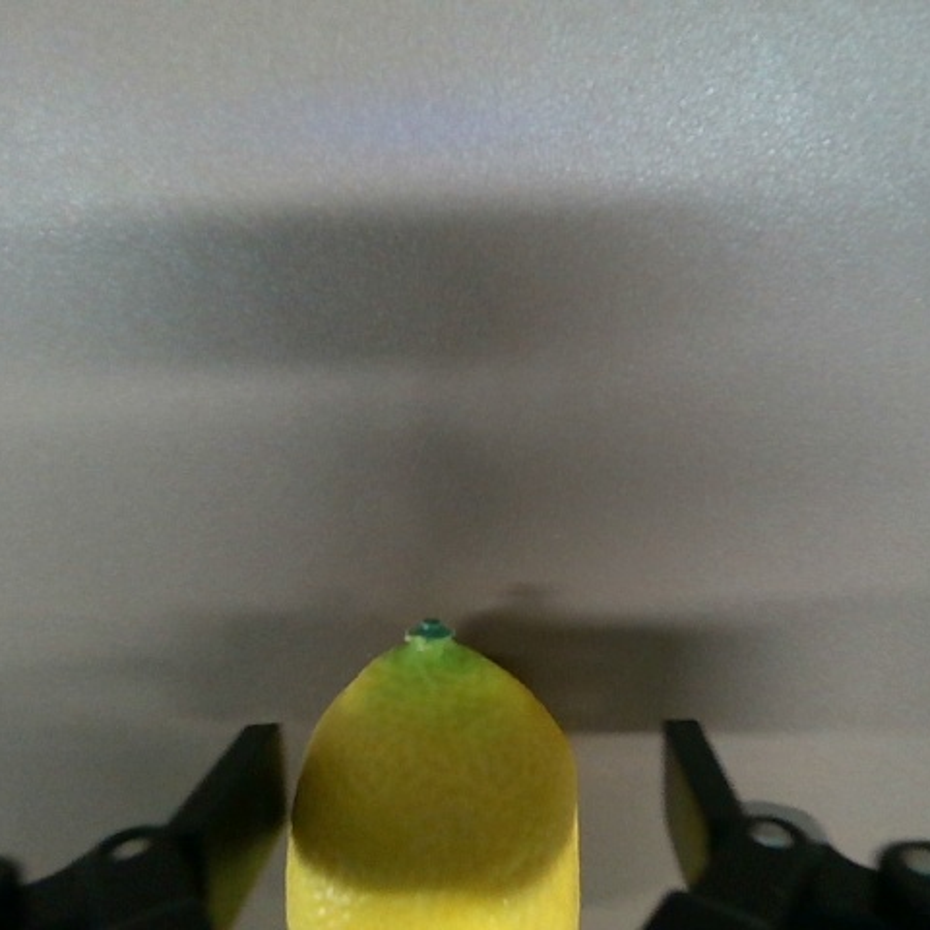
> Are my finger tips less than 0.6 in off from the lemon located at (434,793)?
no
